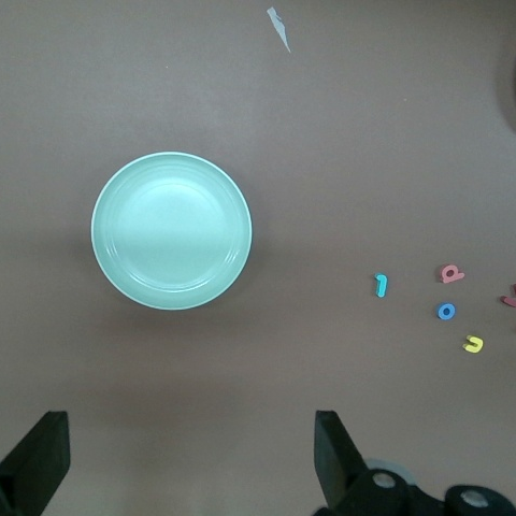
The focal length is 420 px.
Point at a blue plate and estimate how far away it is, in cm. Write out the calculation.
Pixel: (171, 223)
Opposite edges: (91, 230), (251, 230)
Apparent size = 251 - 91 = 160 px
Physical size ~ 19.6 cm
Depth = focal length * physical size / apparent size = 420 * 19.6 / 160 = 51.5 cm
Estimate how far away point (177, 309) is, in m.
0.538
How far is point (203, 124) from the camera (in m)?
0.513
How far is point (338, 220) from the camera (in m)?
0.556
